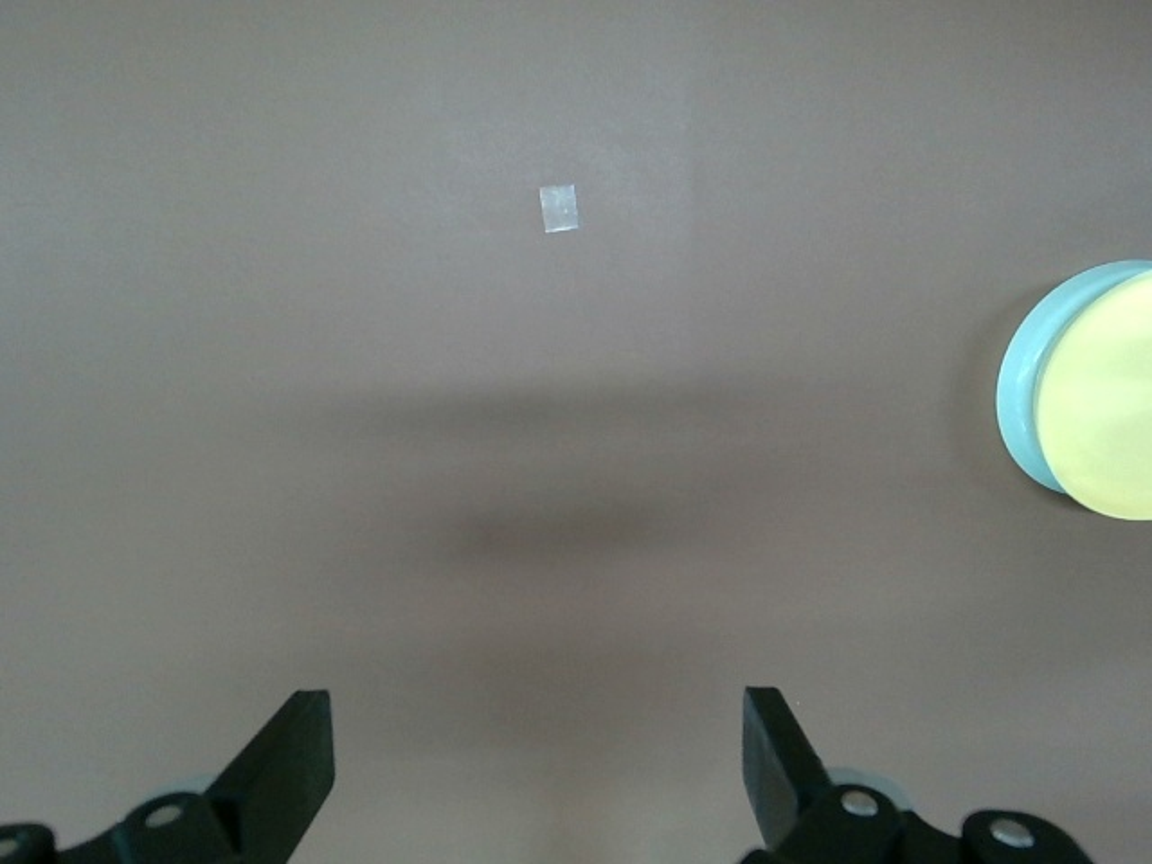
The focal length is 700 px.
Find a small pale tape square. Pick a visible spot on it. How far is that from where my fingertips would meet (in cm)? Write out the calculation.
Where the fingertips would meet: pixel (537, 703), depth ≈ 16.4 cm
Small pale tape square: pixel (562, 209), depth ≈ 48.7 cm
Ahead = object depth - fingertip depth = 48.7 - 16.4 = 32.3 cm
Right of the fingertips ≈ -0.3 cm
Down from the fingertips ≈ -22.3 cm
Straight-line distance = sqrt(ahead^2 + right^2 + down^2) = sqrt(32.3^2 + (-0.3)^2 + (-22.3)^2) = 39.3 cm
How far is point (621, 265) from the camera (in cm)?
49.7
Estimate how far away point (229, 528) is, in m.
0.531
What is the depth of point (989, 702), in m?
0.582
